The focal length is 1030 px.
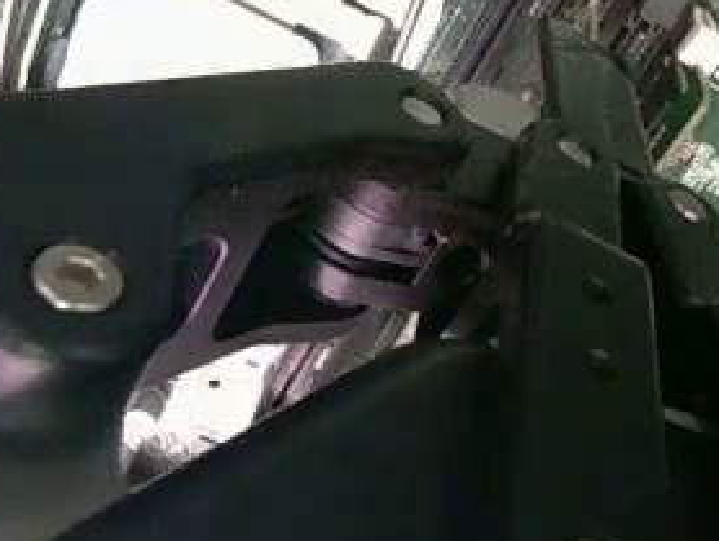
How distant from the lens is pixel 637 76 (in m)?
0.182

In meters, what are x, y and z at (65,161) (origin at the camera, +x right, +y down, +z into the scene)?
(-0.023, -0.009, 0.085)

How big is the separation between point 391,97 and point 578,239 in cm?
2.9

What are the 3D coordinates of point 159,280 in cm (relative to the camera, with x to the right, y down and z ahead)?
(-1.5, 0.1, 7.9)

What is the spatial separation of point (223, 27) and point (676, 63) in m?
0.082

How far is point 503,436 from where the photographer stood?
78 millimetres

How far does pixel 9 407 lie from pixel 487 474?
3.3 centimetres

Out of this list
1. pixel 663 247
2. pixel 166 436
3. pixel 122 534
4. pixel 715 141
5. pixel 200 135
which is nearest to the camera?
pixel 122 534

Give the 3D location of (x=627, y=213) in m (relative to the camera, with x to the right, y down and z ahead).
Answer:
(0.034, -0.007, 0.129)

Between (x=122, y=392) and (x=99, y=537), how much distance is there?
1.3 cm

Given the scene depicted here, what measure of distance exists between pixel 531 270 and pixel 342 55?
10.5 centimetres

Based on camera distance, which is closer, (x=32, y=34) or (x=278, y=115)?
(x=278, y=115)

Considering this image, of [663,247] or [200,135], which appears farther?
[663,247]

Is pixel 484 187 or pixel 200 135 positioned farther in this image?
pixel 484 187

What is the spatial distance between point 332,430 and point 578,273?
0.104 ft

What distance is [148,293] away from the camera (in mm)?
78

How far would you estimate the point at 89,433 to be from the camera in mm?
76

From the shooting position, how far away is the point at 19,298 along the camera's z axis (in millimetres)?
73

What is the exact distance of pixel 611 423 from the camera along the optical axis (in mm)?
80

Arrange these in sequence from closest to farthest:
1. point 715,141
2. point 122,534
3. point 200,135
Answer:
point 122,534
point 200,135
point 715,141

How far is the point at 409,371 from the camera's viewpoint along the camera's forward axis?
87 mm

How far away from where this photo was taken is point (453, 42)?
18.9 cm

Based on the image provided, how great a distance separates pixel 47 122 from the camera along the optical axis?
0.088 m
